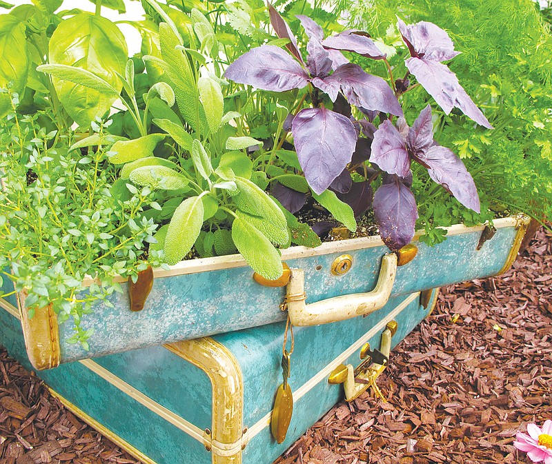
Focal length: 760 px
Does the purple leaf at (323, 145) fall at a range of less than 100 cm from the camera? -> Yes.
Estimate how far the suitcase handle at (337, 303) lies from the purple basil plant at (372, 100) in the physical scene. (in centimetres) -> They're about 22.5 cm apart.
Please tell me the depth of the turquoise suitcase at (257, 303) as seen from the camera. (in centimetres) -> The depth is 78.2 cm.
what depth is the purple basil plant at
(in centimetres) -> Roughly 72.5 cm.
